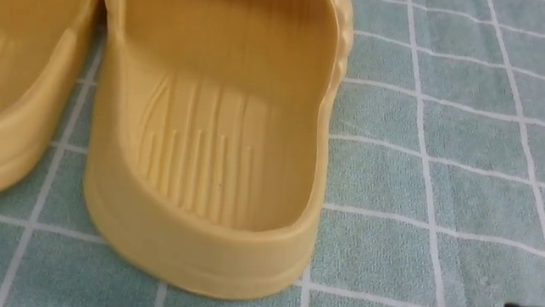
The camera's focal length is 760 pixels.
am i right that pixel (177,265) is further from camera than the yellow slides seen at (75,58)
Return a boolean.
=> false
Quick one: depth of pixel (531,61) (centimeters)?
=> 40 cm
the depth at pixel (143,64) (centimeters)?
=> 30 cm
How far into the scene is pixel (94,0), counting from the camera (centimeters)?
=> 30 cm
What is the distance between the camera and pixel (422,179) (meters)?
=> 0.32 m
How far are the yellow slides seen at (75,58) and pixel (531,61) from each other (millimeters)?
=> 233 mm
